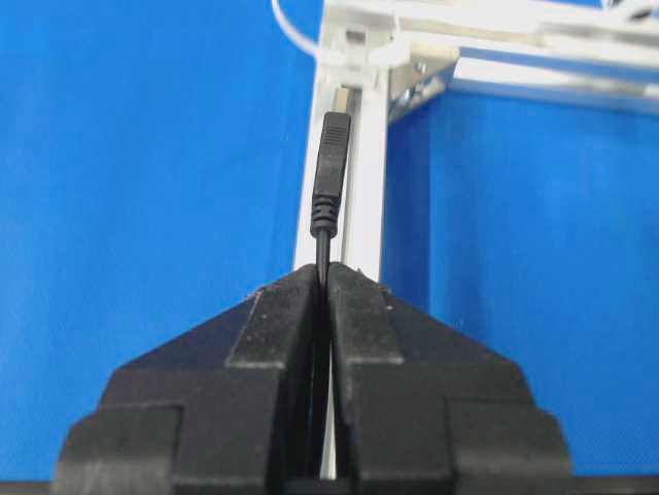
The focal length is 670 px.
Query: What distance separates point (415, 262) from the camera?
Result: 248 millimetres.
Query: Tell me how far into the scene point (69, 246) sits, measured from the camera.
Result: 244 millimetres.
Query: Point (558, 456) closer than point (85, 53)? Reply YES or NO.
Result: YES.
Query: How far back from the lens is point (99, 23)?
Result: 295 millimetres.
